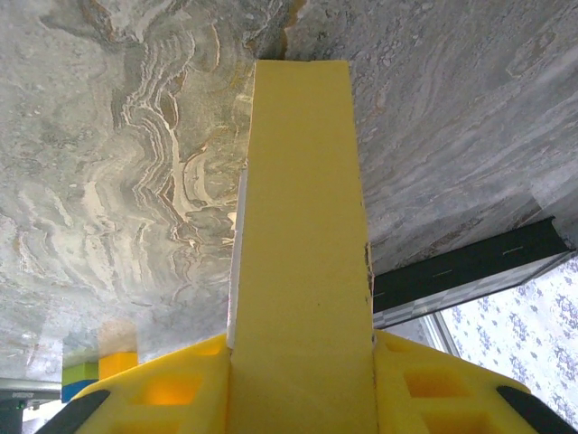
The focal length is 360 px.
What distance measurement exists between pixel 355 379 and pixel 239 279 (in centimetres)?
3.2

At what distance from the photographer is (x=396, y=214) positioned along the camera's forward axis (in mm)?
268

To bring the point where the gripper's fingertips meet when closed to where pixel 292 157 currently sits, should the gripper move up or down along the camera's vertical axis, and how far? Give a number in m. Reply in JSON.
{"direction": "up", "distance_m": 0.051}

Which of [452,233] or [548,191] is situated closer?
[548,191]

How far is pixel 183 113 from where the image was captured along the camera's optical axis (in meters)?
0.13

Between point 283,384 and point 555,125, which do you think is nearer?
point 283,384

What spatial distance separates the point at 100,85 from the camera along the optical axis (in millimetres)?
109

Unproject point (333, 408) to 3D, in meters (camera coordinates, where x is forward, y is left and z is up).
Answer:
(0.069, -0.008, -0.037)

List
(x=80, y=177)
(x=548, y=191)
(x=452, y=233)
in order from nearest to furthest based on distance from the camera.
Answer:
(x=80, y=177)
(x=548, y=191)
(x=452, y=233)

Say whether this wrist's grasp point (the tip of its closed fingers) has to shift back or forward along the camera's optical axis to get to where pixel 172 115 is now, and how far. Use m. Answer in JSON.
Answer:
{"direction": "forward", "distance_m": 0.035}

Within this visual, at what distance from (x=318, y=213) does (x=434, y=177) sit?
0.551 feet

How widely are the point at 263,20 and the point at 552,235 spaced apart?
417 mm

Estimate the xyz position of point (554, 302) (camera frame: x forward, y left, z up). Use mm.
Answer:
(511, -381, -124)

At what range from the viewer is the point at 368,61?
0.13 metres

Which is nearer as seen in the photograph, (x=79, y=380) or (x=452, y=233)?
(x=452, y=233)

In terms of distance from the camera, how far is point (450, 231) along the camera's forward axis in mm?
344

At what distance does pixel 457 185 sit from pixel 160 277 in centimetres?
22.2

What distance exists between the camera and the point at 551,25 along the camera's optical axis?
0.449 ft

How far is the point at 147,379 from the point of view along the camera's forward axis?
6.6 cm

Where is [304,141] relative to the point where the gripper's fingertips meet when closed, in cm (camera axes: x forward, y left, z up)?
(0.4, -0.2, 5.6)

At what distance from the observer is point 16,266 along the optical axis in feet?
0.63

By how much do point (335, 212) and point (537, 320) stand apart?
617 millimetres

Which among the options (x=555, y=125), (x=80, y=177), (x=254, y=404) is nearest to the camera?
(x=254, y=404)

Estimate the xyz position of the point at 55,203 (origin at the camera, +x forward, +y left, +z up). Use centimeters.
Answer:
(15.3, 10.4, 0.6)

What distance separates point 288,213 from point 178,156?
0.265 feet

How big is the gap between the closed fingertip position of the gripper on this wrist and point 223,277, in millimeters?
207

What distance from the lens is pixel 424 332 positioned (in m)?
0.86
